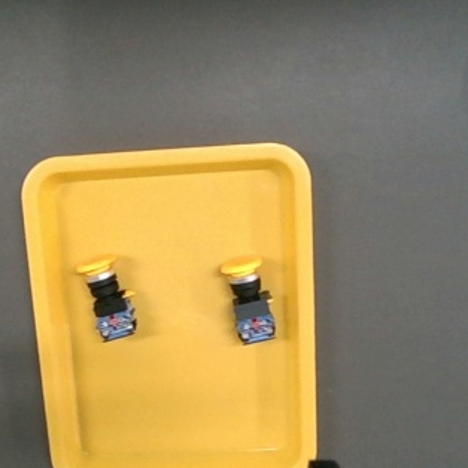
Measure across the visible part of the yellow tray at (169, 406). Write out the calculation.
True span ≈ 26.6 cm
Opposite edges: (36, 325), (313, 312)
Span in pixels = √((313 - 36)² + (325 - 312)²) = 277 px
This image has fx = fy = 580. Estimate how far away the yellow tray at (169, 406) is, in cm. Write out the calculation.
Depth = focal length · true span / span in pixels = 580 · 26.6 / 277 = 55.7 cm
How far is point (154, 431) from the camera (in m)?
0.603
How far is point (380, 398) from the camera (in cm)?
58.2
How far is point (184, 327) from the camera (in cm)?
58.0
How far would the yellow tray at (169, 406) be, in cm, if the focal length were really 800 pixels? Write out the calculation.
Depth = focal length · true span / span in pixels = 800 · 26.6 / 277 = 76.8 cm
